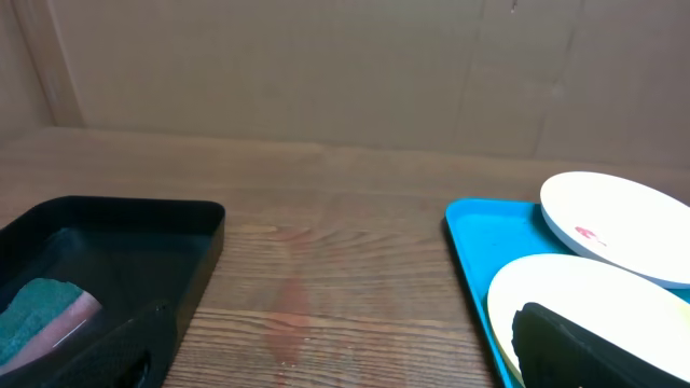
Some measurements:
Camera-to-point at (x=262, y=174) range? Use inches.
20.0 inches
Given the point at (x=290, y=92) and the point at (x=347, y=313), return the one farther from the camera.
the point at (x=290, y=92)
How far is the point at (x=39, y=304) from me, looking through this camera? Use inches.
10.0 inches
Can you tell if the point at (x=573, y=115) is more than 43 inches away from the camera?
no
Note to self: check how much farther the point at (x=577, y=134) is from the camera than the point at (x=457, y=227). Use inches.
7.3 inches
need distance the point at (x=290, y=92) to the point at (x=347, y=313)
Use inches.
16.0 inches
